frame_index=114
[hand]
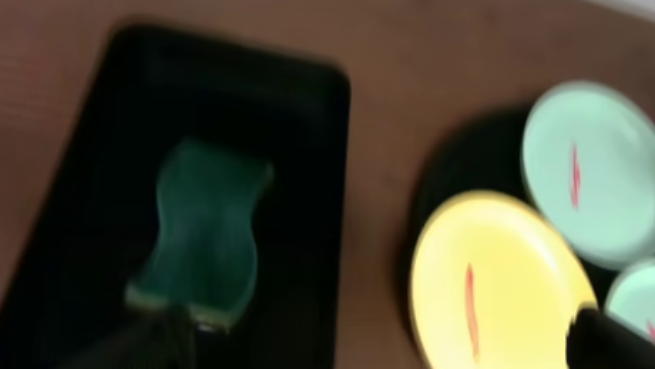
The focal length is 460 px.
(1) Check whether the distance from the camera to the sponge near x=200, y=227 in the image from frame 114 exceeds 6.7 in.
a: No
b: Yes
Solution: b
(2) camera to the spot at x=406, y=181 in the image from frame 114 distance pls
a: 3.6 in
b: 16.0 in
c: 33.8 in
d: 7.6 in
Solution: b
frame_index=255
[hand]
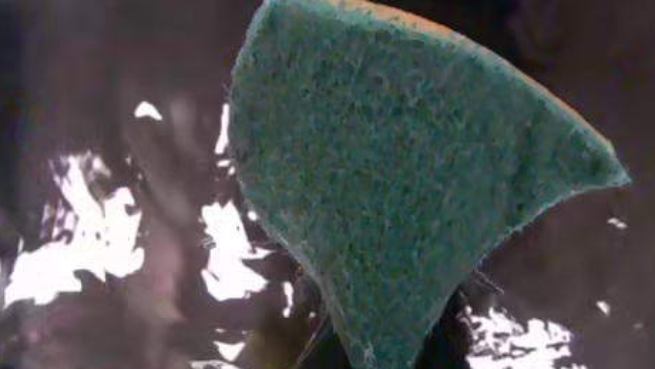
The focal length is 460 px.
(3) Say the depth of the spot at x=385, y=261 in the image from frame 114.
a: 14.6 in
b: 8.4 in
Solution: a
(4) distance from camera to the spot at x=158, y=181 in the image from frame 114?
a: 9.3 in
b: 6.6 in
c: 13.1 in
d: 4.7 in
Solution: c
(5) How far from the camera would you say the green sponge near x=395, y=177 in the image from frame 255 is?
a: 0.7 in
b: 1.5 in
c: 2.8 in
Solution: c
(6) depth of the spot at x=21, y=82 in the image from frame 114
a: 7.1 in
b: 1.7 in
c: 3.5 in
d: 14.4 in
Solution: d
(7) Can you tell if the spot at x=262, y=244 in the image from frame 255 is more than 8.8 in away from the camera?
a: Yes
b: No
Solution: b
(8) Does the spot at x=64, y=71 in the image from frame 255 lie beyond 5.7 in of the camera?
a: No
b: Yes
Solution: a
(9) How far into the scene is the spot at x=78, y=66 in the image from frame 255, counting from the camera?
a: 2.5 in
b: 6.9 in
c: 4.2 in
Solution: c
